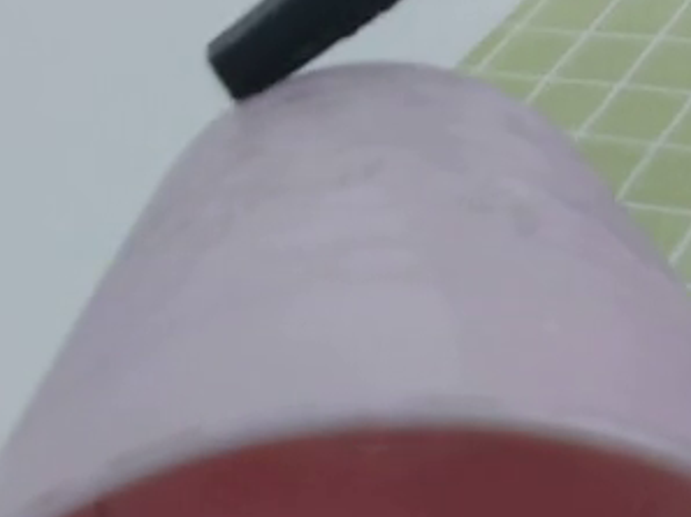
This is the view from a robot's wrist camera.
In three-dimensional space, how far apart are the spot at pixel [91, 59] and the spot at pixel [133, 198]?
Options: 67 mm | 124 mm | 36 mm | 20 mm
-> 67 mm
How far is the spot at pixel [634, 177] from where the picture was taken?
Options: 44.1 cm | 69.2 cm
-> 69.2 cm
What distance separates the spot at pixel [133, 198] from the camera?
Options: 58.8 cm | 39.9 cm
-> 58.8 cm
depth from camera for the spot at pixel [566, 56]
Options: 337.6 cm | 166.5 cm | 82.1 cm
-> 82.1 cm
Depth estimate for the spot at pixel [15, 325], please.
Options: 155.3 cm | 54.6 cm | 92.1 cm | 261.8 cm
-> 54.6 cm
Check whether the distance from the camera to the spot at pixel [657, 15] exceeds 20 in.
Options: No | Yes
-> Yes
